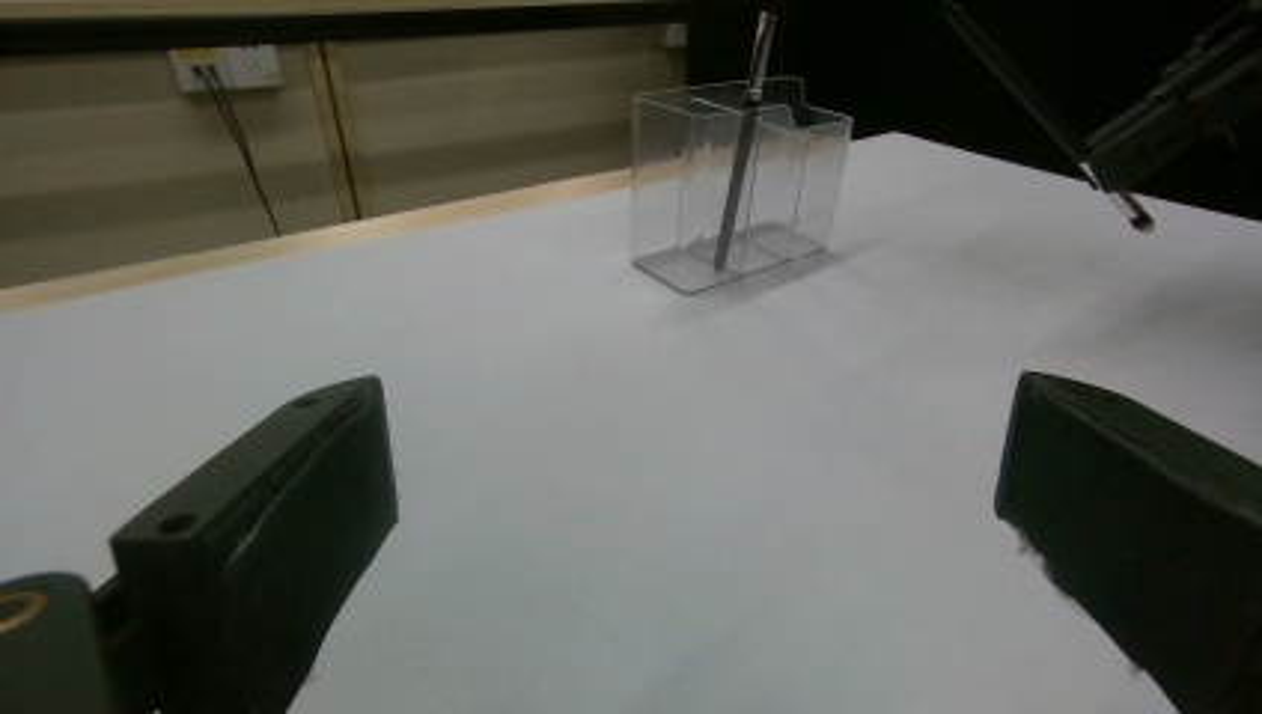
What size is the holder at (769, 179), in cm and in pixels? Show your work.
Physical size ≈ 12.0 cm
Opposite edges: (742, 81), (742, 275)
Size in pixels = 275 − 81 = 194 px
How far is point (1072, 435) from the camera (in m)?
0.078
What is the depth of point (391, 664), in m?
0.181
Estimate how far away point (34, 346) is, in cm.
31.1
